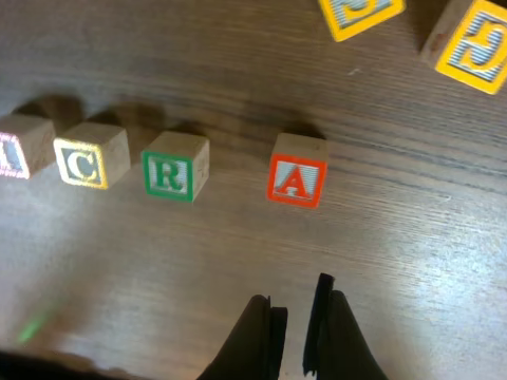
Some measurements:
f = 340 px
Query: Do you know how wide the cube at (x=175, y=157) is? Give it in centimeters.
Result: About 3.9 cm.
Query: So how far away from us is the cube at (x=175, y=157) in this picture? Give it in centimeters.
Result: Around 19.2 cm.
